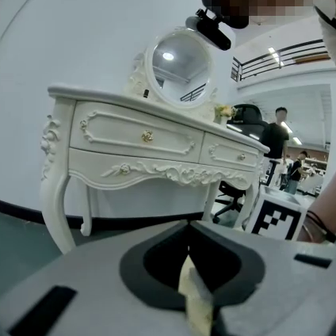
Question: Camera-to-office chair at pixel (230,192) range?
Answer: roughly 1066 mm

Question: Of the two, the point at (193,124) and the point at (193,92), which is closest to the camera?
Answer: the point at (193,124)

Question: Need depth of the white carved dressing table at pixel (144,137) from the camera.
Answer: roughly 303 mm

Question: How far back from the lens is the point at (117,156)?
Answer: roughly 303 mm

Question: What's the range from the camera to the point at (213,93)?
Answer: roughly 766 mm

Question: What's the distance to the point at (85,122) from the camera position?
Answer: roughly 259 mm

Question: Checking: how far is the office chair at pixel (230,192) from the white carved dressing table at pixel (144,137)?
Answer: roughly 1072 mm

